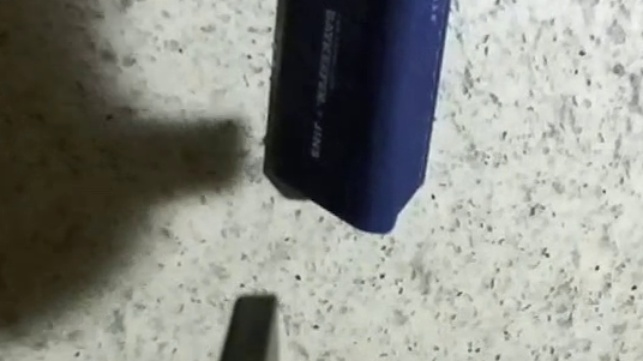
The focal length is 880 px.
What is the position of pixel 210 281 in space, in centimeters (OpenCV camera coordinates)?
(-4.9, 4.5, 39.0)

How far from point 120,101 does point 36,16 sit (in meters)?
0.04

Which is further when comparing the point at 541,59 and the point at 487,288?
the point at 487,288

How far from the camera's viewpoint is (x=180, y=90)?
35.5cm

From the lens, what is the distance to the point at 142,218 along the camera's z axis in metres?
0.37

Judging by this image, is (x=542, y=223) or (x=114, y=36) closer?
(x=114, y=36)

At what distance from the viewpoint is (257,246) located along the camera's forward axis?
15.16 inches

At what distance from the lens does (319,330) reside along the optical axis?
403 millimetres

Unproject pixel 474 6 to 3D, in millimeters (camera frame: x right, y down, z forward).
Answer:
(61, -69, 352)

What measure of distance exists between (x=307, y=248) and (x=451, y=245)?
65 millimetres

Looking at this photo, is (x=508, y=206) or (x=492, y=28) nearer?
(x=492, y=28)

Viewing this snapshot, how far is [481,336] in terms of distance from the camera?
0.41 metres

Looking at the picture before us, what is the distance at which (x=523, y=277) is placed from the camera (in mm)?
404

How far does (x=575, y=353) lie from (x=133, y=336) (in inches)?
8.32

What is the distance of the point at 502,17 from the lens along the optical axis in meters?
0.35

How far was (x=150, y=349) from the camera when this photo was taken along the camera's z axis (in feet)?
1.31

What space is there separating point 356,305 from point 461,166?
80mm

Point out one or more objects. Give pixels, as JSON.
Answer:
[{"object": "case", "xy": [367, 10]}]
